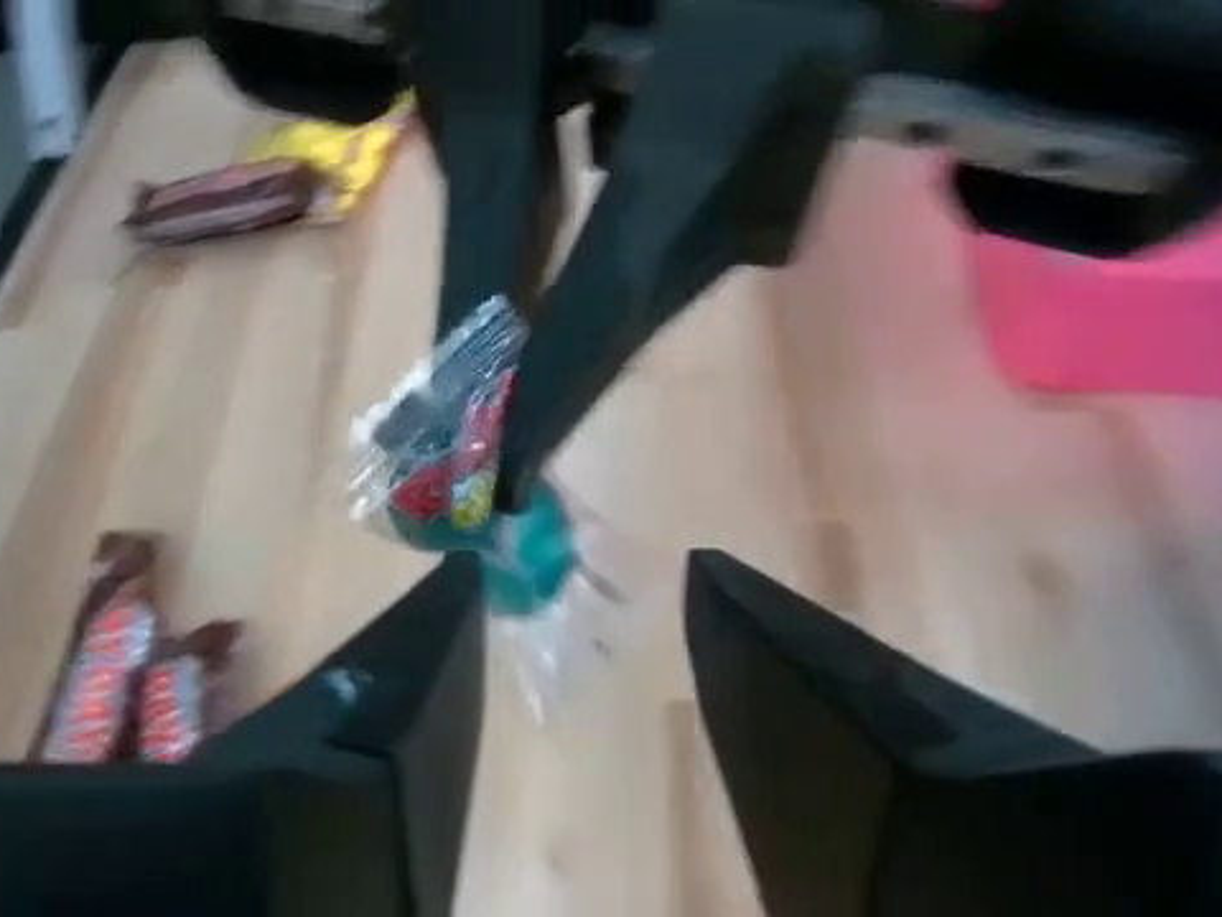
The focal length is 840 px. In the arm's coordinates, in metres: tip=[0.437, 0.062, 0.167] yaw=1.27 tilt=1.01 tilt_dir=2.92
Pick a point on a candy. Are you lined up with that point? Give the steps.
Candy: pixel (459, 472)
Spot straight below the gripper: (638, 860)
Error right in the image ≈ -0.020 m
Error up in the image ≈ 0.019 m
Image right, in the arm's axes = (cos(yaw), sin(yaw)) = (cos(1.27), sin(1.27)) = (0.296, 0.955)
Image up, in the arm's axes = (-sin(yaw), cos(yaw)) = (-0.955, 0.296)
Move = error right * image right + error up * image up = -0.020 * (0.296, 0.955) + 0.019 * (-0.955, 0.296) = (-0.024, -0.013) m
Goal = tip + move = (0.437, 0.062) + (-0.024, -0.013) = (0.413, 0.049) m
Distance to move = sqrt((-0.024)^2 + (-0.013)^2) = 0.027 m
Lined up (within 0.02 m)? 0.027 >= 0.02, so no
